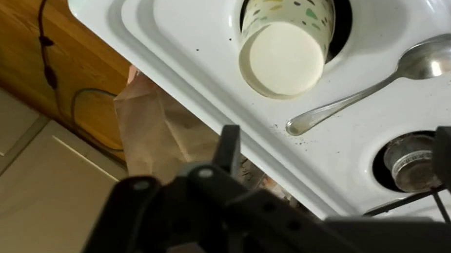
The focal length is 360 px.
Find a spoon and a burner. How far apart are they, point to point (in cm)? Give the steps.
Spoon: at (363, 92), depth ≈ 36.2 cm
Burner: at (408, 163), depth ≈ 39.1 cm
Difference across the image ≈ 9.6 cm
Depth difference = 39.1 − 36.2 = 2.9 cm
Straight-line distance = √(difference across the image² + depth difference²) = √(9.6² + 2.9²) = 10.0 cm
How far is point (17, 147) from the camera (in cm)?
143.8
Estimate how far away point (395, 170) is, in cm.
40.2
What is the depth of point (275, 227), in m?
0.084
